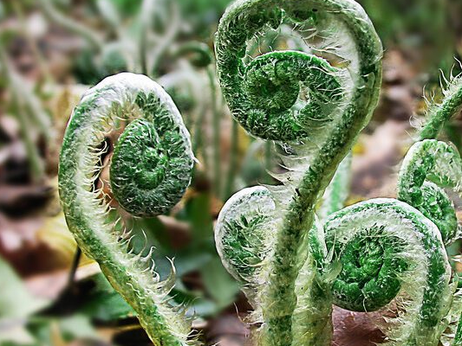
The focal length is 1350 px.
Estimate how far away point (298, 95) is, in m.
0.320
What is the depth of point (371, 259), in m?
0.327
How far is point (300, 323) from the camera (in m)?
0.337
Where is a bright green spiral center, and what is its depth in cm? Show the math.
Location: (150, 166)
Edge pixels: (143, 215), (159, 110)
Size in pixels = sqrt((159 - 143)**2 + (215 - 110)**2) = 106 px
Physical size ~ 2.6 cm
Depth = focal length * physical size / size in pixels = 1350 * 2.6 / 106 = 33.1 cm
